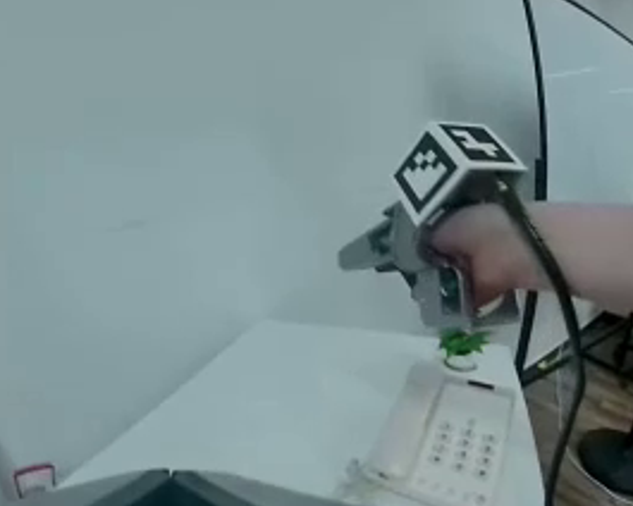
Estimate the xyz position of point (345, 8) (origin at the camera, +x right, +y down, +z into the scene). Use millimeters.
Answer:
(128, -700, 1009)

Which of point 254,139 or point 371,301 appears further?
point 371,301

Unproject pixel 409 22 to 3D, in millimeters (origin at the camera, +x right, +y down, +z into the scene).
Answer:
(346, -737, 1162)

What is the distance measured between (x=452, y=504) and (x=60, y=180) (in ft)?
2.856

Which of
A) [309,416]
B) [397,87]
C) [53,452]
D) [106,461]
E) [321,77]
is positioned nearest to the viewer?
[106,461]

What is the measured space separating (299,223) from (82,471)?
78.7 centimetres

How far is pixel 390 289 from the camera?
4.088 ft

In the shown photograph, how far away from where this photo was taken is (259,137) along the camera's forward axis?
900 mm

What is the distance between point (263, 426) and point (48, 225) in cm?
60.6

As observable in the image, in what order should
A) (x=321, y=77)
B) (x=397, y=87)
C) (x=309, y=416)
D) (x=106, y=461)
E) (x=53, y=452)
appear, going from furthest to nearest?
(x=397, y=87), (x=321, y=77), (x=53, y=452), (x=309, y=416), (x=106, y=461)

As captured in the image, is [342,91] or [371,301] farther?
[371,301]

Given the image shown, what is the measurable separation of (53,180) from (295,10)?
0.764 meters

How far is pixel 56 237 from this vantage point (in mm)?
638

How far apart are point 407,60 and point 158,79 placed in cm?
79.9

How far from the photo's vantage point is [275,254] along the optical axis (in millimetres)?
973

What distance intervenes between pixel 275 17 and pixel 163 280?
0.740m

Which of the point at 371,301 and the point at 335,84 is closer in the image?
the point at 335,84

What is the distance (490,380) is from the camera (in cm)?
68.5

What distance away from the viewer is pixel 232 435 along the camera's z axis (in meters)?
0.505

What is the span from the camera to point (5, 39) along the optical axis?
0.518 m

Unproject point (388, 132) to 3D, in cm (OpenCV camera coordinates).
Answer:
(22.7, -36.1, 114.8)

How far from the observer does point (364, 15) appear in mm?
1051

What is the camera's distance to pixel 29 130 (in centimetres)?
57.8
